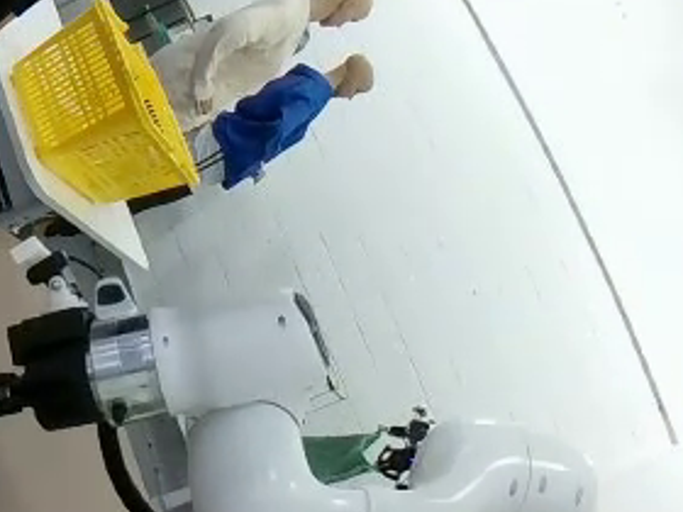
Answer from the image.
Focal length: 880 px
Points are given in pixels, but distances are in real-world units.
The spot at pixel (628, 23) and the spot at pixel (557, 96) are 1.7 feet apart.
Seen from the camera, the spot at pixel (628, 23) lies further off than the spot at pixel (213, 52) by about 5.8 feet.
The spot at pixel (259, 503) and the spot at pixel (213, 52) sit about 5.8 feet from each other.
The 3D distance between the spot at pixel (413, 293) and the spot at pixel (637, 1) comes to 5.9 feet.
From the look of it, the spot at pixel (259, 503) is 2.1 feet from the camera.
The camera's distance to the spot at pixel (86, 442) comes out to 3.8 feet.
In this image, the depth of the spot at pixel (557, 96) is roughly 13.2 feet.
